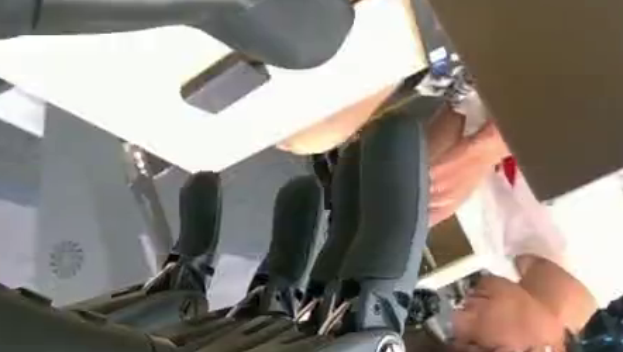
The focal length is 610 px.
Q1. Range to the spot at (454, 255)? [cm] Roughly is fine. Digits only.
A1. 258

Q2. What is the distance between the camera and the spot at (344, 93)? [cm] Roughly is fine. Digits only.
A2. 68

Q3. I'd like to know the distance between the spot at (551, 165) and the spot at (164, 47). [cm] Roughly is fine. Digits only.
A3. 31

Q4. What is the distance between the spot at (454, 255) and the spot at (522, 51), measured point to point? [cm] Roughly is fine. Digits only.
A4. 230

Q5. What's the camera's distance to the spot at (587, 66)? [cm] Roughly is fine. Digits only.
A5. 35

